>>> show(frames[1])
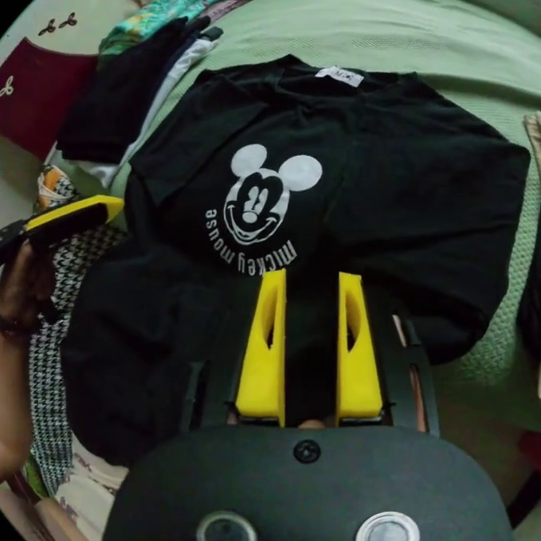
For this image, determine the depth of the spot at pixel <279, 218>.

21.7 cm

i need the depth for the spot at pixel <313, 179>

20.9 cm

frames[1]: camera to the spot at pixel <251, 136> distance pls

25.0 cm

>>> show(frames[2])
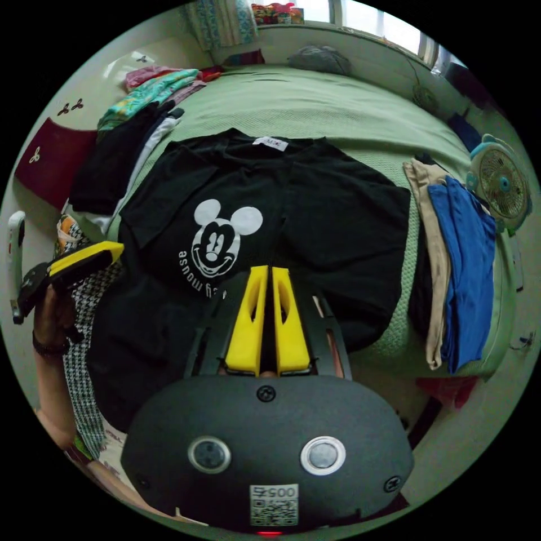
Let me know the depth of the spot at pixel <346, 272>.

18.5 cm

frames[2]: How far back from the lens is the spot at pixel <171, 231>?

22.7 cm

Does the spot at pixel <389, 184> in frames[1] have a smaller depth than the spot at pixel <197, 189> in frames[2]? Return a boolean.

true

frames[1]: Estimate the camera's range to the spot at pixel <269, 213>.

22.2 cm

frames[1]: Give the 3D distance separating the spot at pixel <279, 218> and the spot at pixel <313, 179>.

5.1 cm

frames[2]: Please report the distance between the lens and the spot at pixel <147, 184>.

25.0 cm

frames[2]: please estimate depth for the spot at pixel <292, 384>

4.7 cm

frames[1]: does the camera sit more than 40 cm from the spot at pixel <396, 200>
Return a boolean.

false

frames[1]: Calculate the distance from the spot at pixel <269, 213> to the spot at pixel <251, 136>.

11.3 cm

